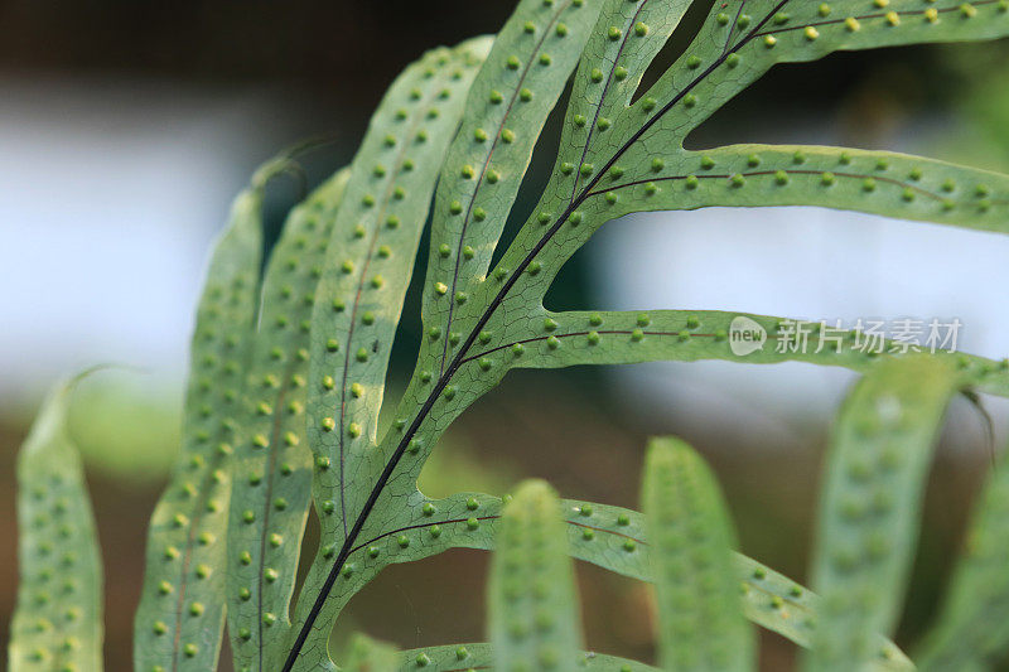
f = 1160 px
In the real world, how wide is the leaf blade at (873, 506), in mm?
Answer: It measures about 23 mm.
